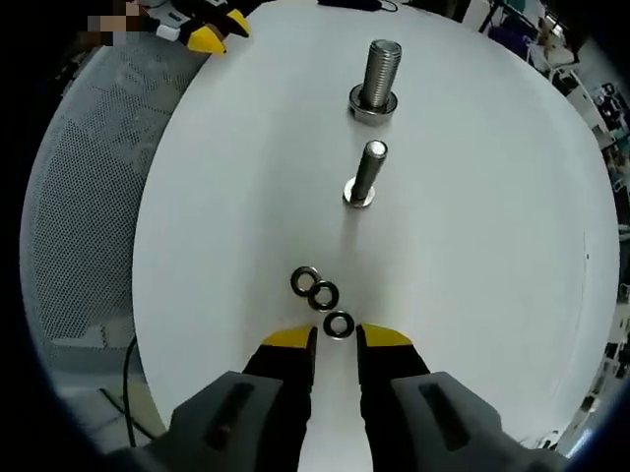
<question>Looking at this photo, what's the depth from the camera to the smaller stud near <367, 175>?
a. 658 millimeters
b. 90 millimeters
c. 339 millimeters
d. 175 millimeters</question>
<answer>b.</answer>
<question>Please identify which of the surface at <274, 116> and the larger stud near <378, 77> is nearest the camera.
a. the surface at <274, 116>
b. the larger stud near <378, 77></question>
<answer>b.</answer>
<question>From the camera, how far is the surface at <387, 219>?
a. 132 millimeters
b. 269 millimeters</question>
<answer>a.</answer>
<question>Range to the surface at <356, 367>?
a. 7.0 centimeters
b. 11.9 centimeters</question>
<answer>b.</answer>
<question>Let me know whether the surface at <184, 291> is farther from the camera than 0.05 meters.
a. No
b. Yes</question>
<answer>b.</answer>
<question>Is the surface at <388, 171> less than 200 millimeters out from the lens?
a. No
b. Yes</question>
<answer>b.</answer>
